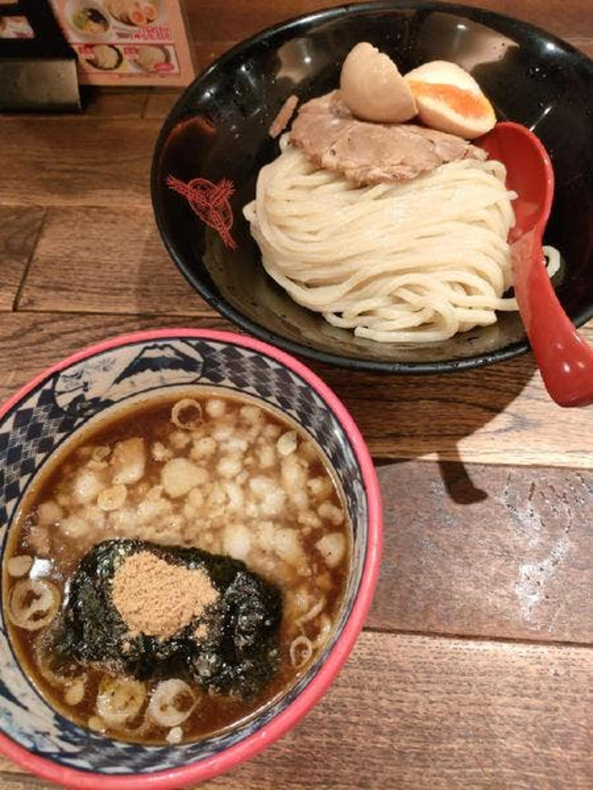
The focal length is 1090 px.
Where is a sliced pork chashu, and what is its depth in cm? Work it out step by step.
Location: (372, 143)
Endpoints: (292, 129), (483, 159)
Apparent span = sqrt((483 - 292)**2 + (159 - 129)**2) = 193 px
Real span ~ 9.7 cm
Distance from the camera = focal length * real span / apparent span = 1090 * 9.7 / 193 = 54.8 cm
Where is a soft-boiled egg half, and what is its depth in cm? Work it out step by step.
Location: (450, 99)
Endpoints: (413, 69), (488, 130)
Apparent span = sqrt((488 - 413)**2 + (130 - 69)**2) = 97 px
Real span ~ 4.9 cm
Distance from the camera = focal length * real span / apparent span = 1090 * 4.9 / 97 = 55.1 cm
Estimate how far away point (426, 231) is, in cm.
54.0
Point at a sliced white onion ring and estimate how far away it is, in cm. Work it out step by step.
Location: (33, 603)
Endpoints: (13, 622), (53, 585)
Apparent span = sqrt((53 - 13)**2 + (622 - 585)**2) = 54 px
Real span ~ 2.2 cm
Distance from the camera = focal length * real span / apparent span = 1090 * 2.2 / 54 = 44.4 cm
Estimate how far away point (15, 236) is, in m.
0.605
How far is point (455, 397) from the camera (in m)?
0.526
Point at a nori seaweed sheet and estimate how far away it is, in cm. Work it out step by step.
Location: (183, 653)
Endpoints: (64, 608), (277, 638)
Apparent span = sqrt((277 - 64)**2 + (638 - 608)**2) = 215 px
Real span ~ 8.5 cm
Distance from the camera = focal length * real span / apparent span = 1090 * 8.5 / 215 = 43.1 cm
